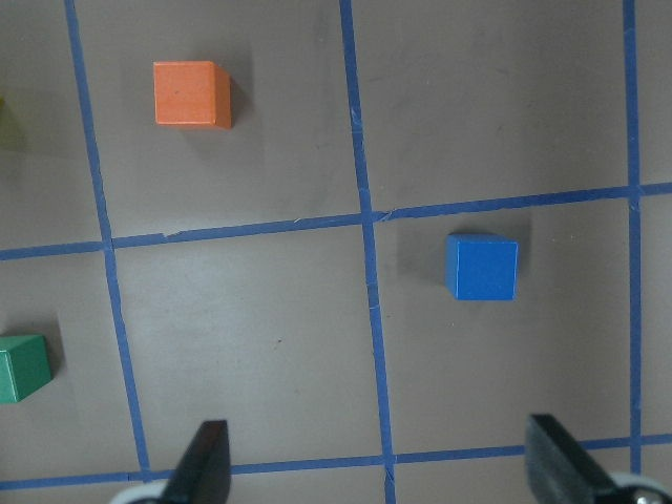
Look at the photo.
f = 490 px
Q1. How much is the distance from point column 272, row 479 to point column 42, row 104 in m? Leave out the unit.
A1. 0.419

Q2. What's the camera depth reading for point column 173, row 22 in m? Leave out the unit.
A2. 0.429

Q3. Say the depth of point column 42, row 104. Report lengths in m. Leave out the unit.
A3. 0.445

Q4. What's the distance to point column 272, row 479 from the camera position in m? Leave out the unit.
A4. 0.488

Q5. Going by depth from the camera, is point column 354, row 315 the nearer one relative to point column 502, row 274?
A5. no

Q6. What distance is point column 81, row 189 from the camera at in m? Leave out the unit.
A6. 0.455

Q7. Camera-to-point column 255, row 276 range in m? Leave out the unit.
A7. 0.459

Q8. How far would I have to move to get from point column 354, row 315 to point column 173, row 22 in a straight line in m? Leave out the unit.
A8. 0.309

